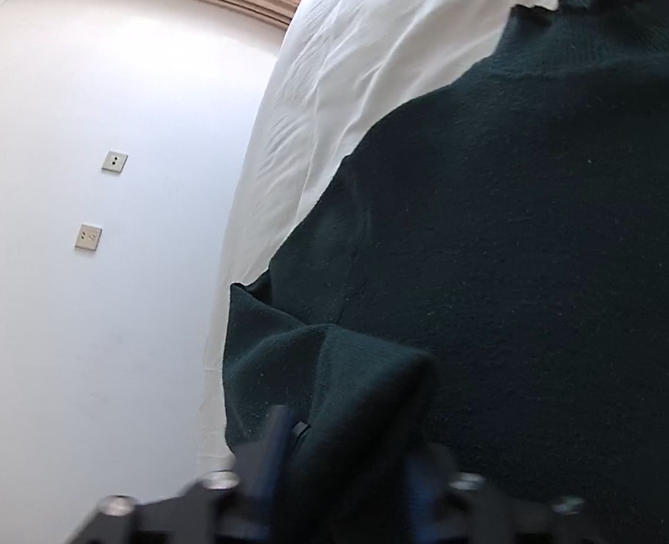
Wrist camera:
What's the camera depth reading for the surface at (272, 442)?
88 mm.

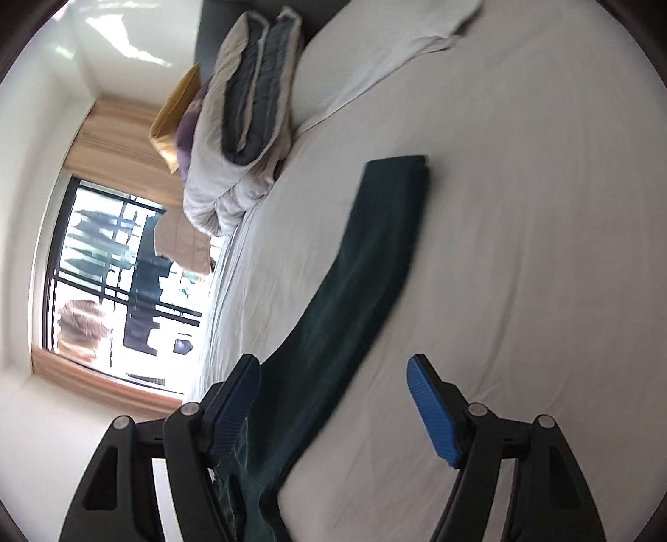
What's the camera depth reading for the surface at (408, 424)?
126 mm.

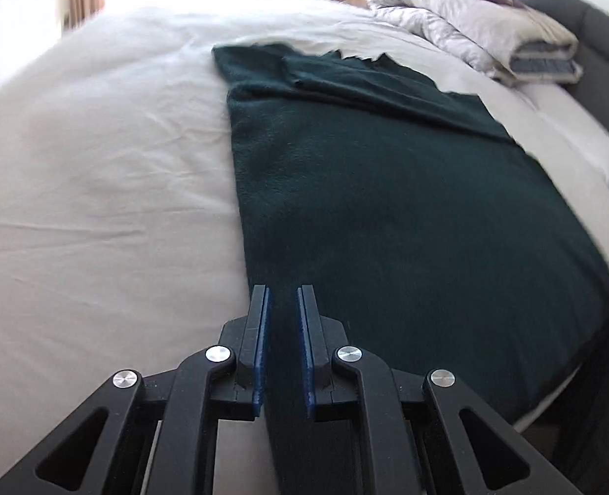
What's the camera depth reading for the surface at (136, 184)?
178 mm.

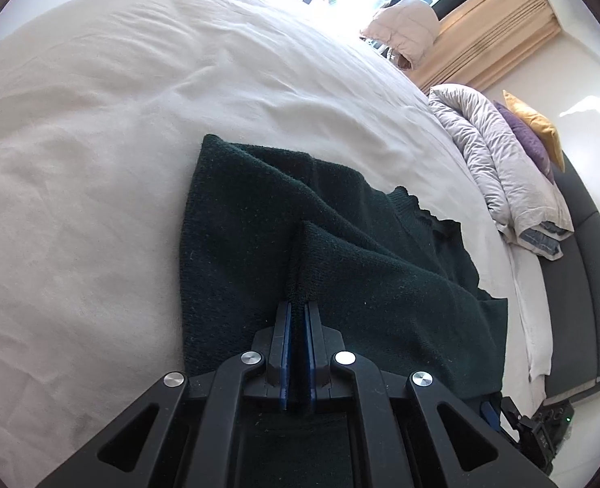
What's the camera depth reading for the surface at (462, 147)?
887 mm.

